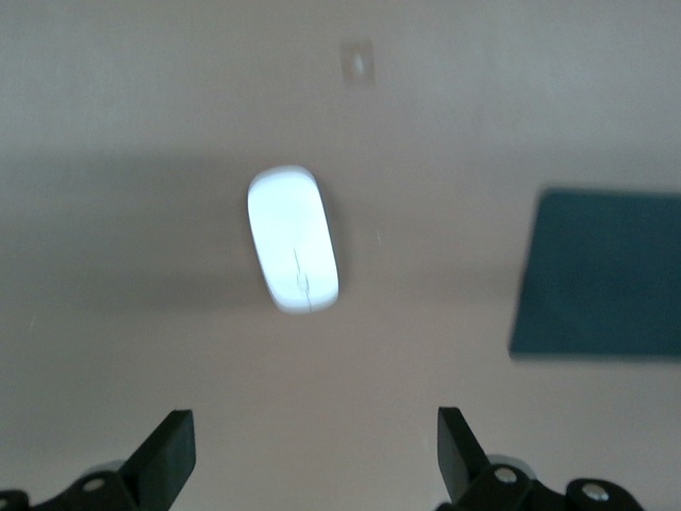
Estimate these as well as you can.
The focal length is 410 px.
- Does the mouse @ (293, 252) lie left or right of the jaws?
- left
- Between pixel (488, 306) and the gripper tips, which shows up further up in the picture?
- pixel (488, 306)
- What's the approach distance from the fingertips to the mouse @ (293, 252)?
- approx. 17.7 cm
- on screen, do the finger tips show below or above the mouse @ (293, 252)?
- below
